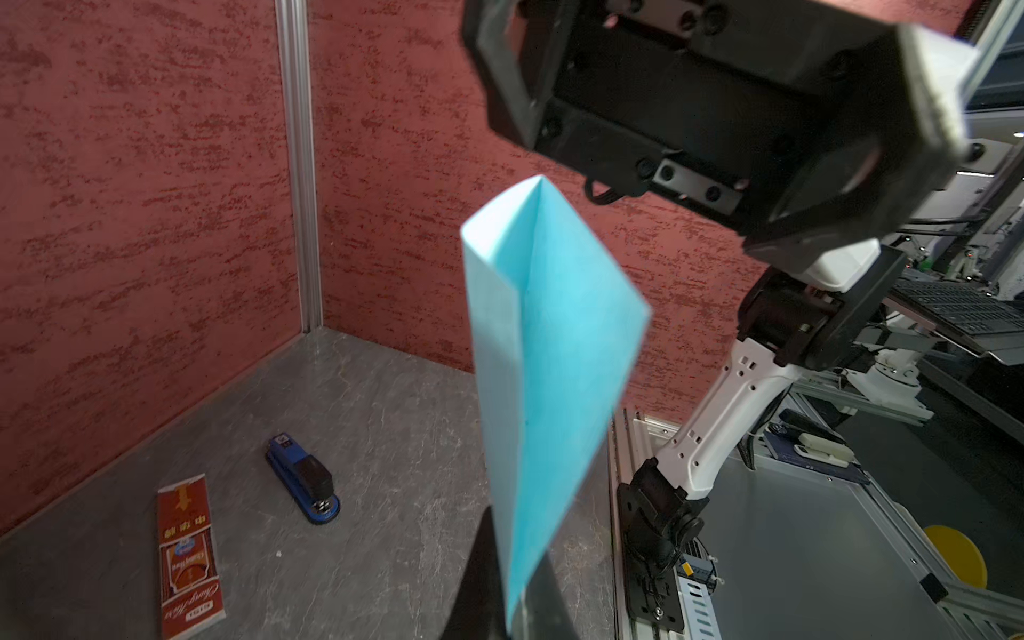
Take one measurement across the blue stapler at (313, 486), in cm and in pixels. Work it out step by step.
Physical size ≈ 14.9 cm
Edge pixels: (277, 435), (334, 517)
Size in pixels = sqrt((334 - 277)^2 + (517 - 435)^2) = 100 px
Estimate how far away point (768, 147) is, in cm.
13.2
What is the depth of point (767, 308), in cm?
38.9
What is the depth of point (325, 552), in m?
0.461
